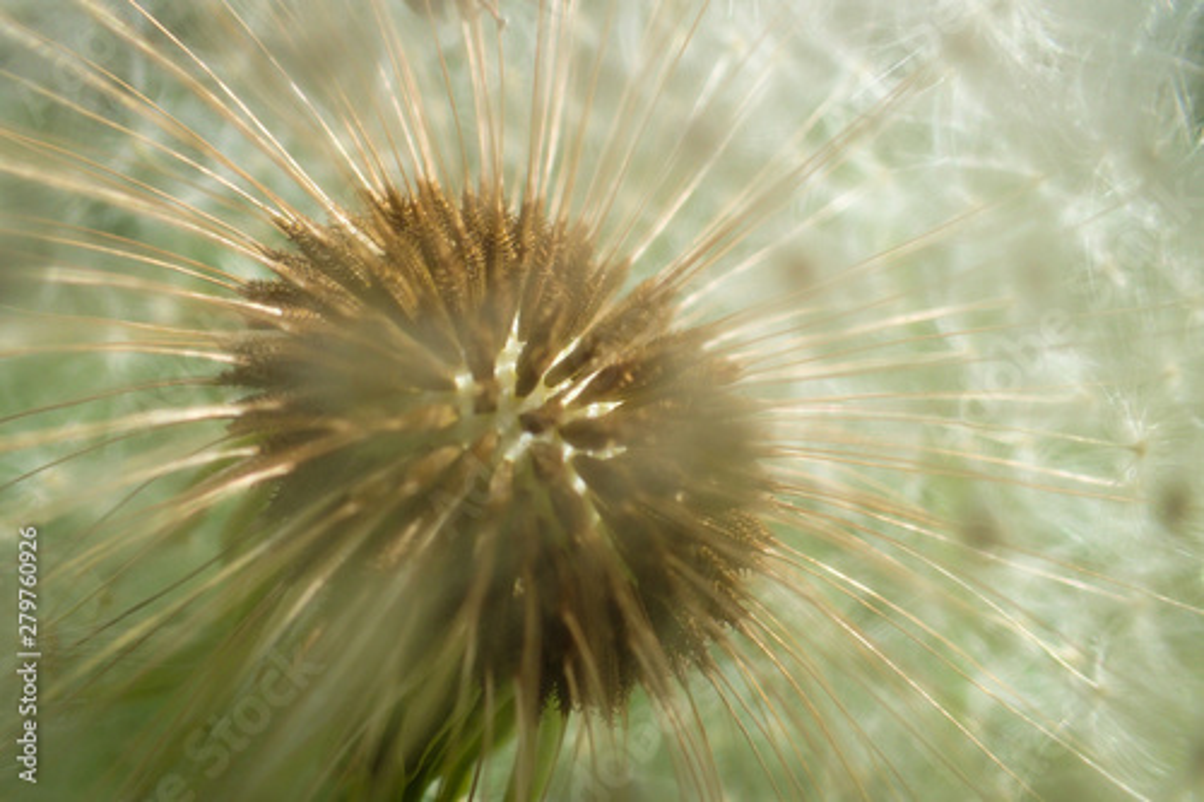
1. the brown seed head core at (514,439), width
For the brown seed head core at (514,439), the width is 14 millimetres.
2. Estimate the camera's range to the brown seed head core at (514,439).
In camera coordinates, the brown seed head core at (514,439) has a depth of 42 millimetres.
